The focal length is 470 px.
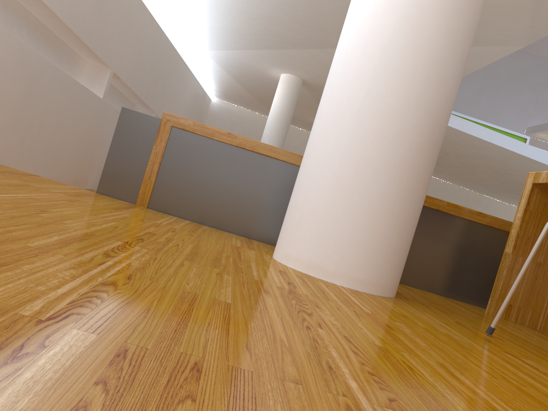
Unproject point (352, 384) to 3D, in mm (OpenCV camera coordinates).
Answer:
(90, 206, 547)

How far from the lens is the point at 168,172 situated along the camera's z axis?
201 cm

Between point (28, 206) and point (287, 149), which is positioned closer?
point (28, 206)

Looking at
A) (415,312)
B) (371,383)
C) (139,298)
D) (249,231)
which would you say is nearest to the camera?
(371,383)

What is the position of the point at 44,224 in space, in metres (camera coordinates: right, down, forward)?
(-0.46, 0.04, 0.94)

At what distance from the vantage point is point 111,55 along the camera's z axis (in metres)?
3.90

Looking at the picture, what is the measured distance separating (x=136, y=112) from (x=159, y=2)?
3.85 m

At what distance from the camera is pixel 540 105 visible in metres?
13.5

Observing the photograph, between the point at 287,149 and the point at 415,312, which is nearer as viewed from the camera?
the point at 415,312

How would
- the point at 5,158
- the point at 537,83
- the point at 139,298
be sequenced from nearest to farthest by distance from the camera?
the point at 139,298
the point at 5,158
the point at 537,83

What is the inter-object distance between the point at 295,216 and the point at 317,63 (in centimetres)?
664

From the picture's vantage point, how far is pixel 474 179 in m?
12.0

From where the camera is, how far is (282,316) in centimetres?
78

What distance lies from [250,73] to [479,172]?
5.93 meters

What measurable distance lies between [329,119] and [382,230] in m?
0.38

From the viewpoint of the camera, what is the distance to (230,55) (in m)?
8.42

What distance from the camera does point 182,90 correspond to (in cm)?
775

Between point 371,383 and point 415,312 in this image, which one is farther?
point 415,312

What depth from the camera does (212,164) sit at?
6.66 ft

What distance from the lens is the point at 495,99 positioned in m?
13.4

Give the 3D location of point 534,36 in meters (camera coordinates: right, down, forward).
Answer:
(2.84, -1.85, 5.17)

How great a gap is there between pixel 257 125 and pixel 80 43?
965 centimetres

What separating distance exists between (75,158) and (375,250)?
3.07 meters
